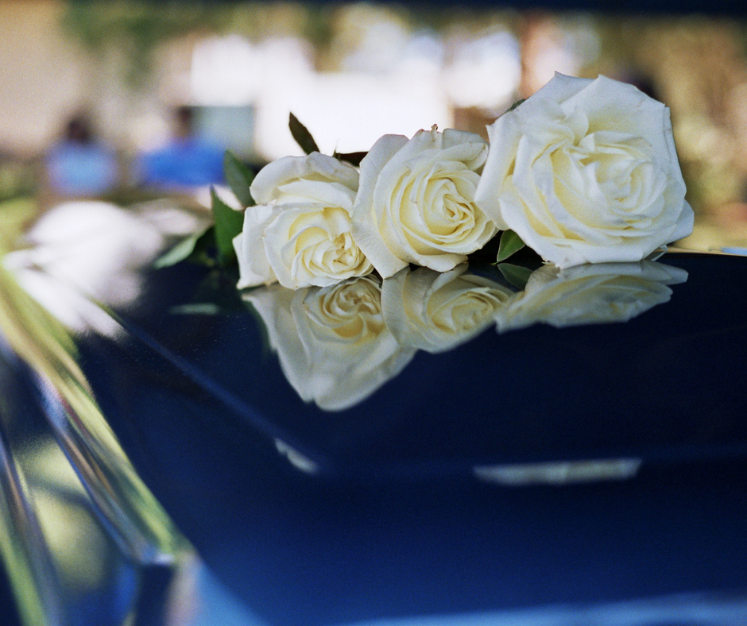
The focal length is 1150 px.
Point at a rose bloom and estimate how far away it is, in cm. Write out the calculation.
Position in the image: (586, 174)
Edges: (490, 147), (689, 206)
Apparent size = sqrt((689 - 490)^2 + (206 - 147)^2) = 208 px
True size: about 9.8 cm
Distance from the camera = focal length * true size / apparent size = 1150 * 9.8 / 208 = 54.2 cm
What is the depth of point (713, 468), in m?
0.384
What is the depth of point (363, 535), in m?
0.374
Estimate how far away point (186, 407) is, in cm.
43.4
